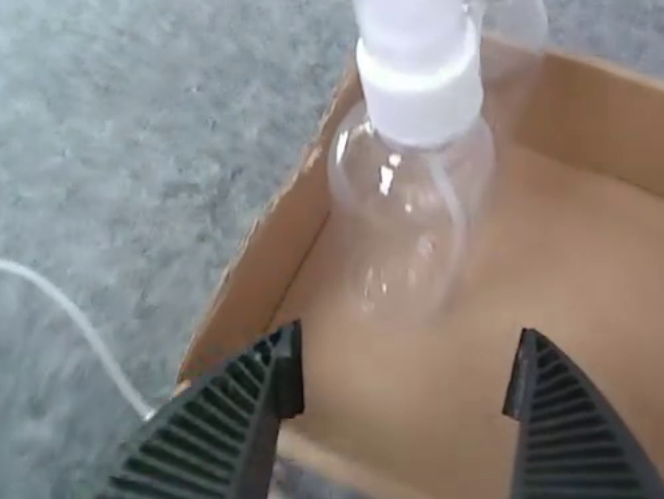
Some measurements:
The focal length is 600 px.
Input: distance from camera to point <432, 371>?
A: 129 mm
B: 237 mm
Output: B
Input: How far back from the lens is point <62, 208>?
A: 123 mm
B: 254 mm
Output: B
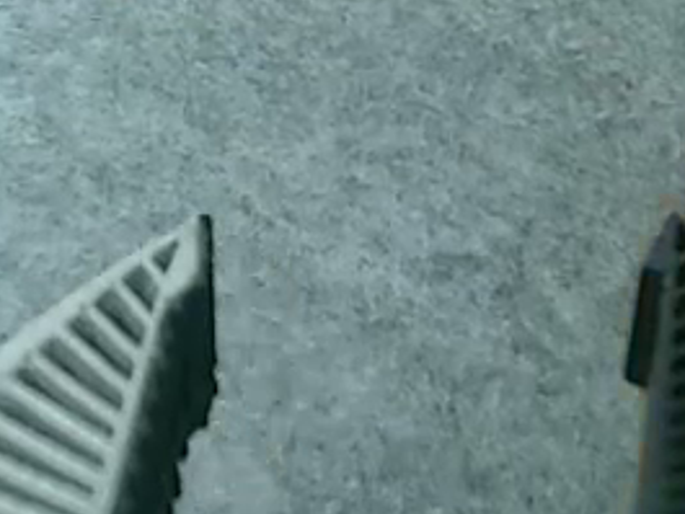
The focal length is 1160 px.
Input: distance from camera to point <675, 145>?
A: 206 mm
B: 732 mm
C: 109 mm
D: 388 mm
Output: D
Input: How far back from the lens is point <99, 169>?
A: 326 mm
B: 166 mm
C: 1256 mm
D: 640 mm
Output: A
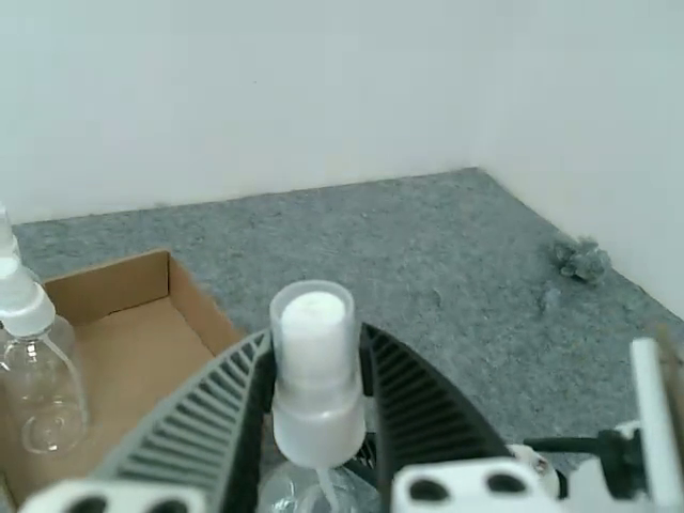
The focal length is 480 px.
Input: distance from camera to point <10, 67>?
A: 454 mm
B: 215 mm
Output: A
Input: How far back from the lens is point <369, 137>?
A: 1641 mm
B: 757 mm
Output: B
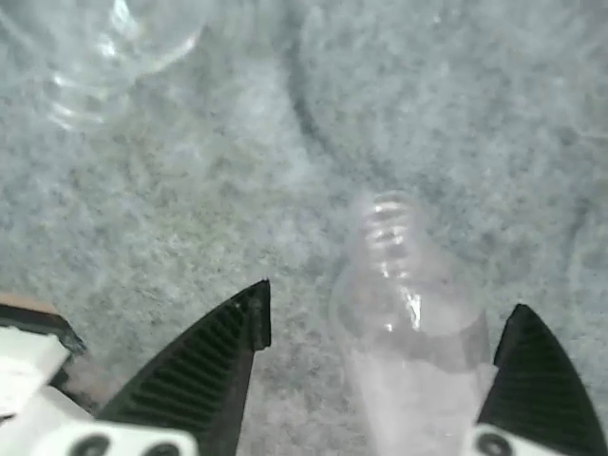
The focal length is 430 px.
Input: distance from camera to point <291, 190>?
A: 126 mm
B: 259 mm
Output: A
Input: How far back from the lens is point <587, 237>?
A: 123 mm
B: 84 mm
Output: A
